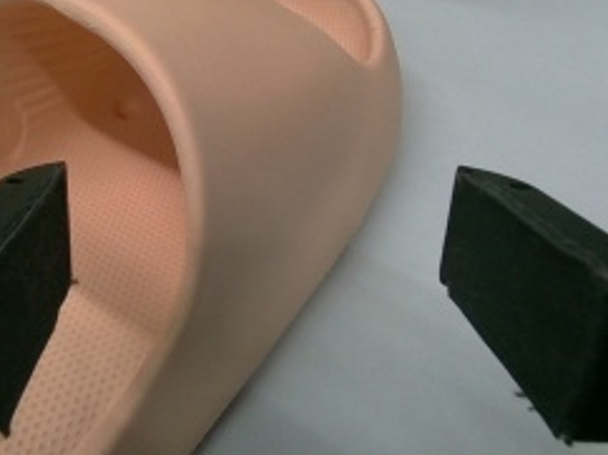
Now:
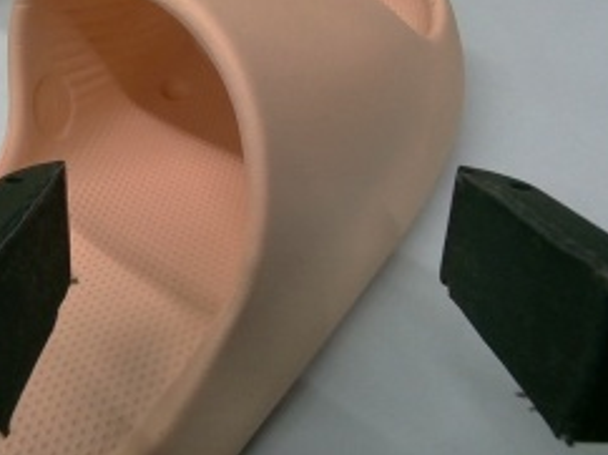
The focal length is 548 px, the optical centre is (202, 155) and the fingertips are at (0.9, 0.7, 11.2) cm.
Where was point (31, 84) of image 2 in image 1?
out of view
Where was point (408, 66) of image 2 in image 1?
[346, 91]
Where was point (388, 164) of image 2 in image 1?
[326, 187]
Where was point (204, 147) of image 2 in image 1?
[155, 167]
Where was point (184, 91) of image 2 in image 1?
[137, 111]
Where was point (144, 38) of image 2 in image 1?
[93, 61]
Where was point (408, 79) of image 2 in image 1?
[344, 104]
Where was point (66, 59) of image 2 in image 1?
[17, 81]
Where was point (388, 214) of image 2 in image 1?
[327, 234]
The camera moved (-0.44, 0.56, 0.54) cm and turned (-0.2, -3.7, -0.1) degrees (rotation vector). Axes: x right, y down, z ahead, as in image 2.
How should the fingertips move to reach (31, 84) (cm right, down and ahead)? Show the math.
Same point in image 1: out of view, so can't triangulate
Estimated depth ≈ 15.2 cm
Right of the camera = (x - centre x) · depth / focal length = (31 - 202) · 15.2 / 548 = -4.7 cm
Down from the camera = (y - centre y) · depth / focal length = (84 - 155) · 15.2 / 548 = -2.0 cm
From the fingertips = (right, down, depth) - fingertips = (-4.7, -2.0, 15.2) - (0.9, 0.7, 11.2) = (-5.6, -2.7, 4.0) cm
Between the fingers? no
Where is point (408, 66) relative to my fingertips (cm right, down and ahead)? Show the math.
Same point in image 1: (346, 91)
Lens distortion: small
With the camera's turn undone = (346, 91) rotated by (0.2, 3.7, 0.1) degrees = (385, 88)
Parallax in x = 385 - 408 = -23 px
Pixels from centre = 385 - 202 = 183 px
Depth = (focal length · move right - pixels from centre · move ahead) / parallax = (548 · (-0.44) - 183 · 0.54) / (-23) = (-241.12 - 98.82) / (-23) = -339.94 / (-23) = 14.8 cm
Right of the camera = (x - centre x) · depth / focal length = (408 - 202) · 14.8 / 548 = 5.6 cm
Down from the camera = (y - centre y) · depth / focal length = (66 - 155) · 14.8 / 548 = -2.4 cm
From the fingertips = (right, down, depth) - fingertips = (5.6, -2.4, 14.8) - (0.9, 0.7, 11.2) = (4.7, -3.1, 3.6) cm
Between the fingers? no
